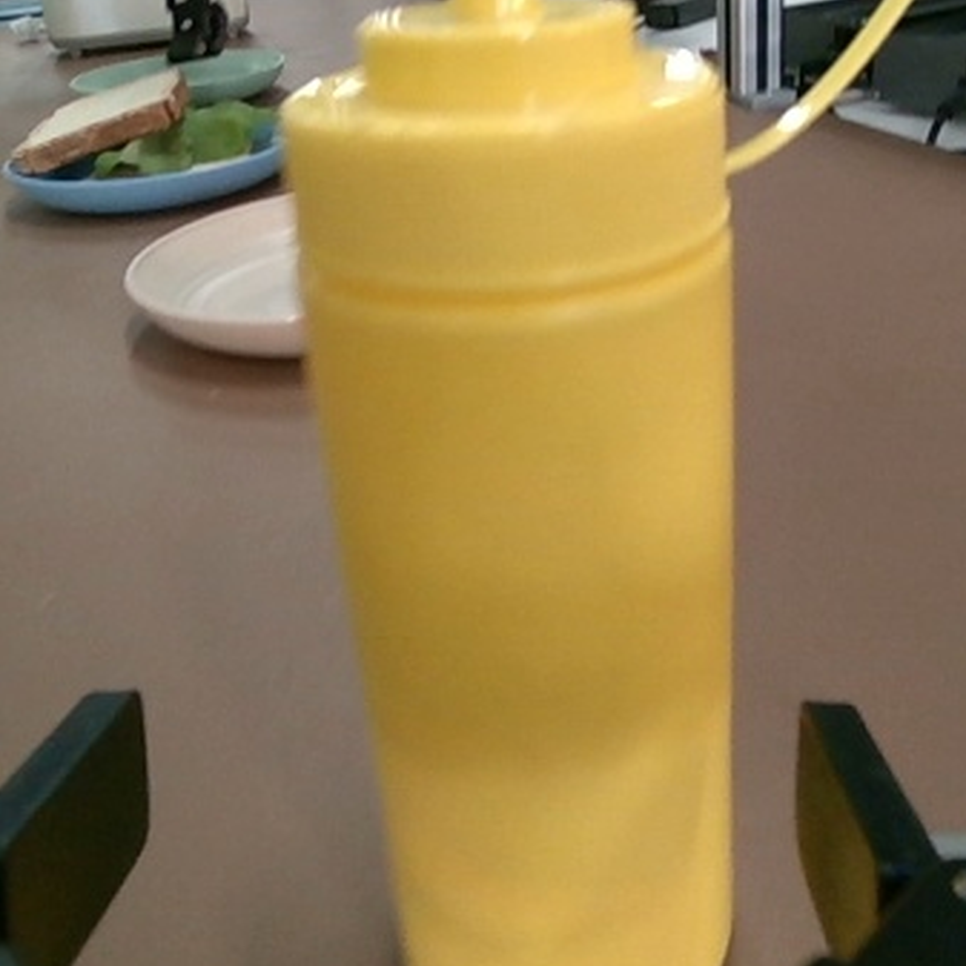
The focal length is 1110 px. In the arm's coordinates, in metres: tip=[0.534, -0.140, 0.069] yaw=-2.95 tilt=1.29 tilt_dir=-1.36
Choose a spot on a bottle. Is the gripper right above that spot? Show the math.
Bottle: at (523, 488)
Going straight down, the gripper lands at: (481, 724)
Error right in the image ≈ 0.010 m
Error up in the image ≈ -0.009 m (measured in the arm's xy plane; from this camera angle, the point appears above the landing spot)
Image right, in the arm's axes = (cos(yaw), sin(yaw)) = (cos(-2.95), sin(-2.95)) = (-0.982, -0.190)
Image up, in the arm's axes = (-sin(yaw), cos(yaw)) = (0.190, -0.982)
Move = error right · image right + error up · image up = 0.010 · (-0.982, -0.190) + (-0.009) · (0.190, -0.982) = (-0.012, 0.007) m
New position = tip + move = (0.534, -0.140) + (-0.012, 0.007) = (0.522, -0.133) m
Distance to move = √((-0.012)² + 0.007²) = 0.014 m
Lined up (within 0.02 m)? 0.014 < 0.02, so yes
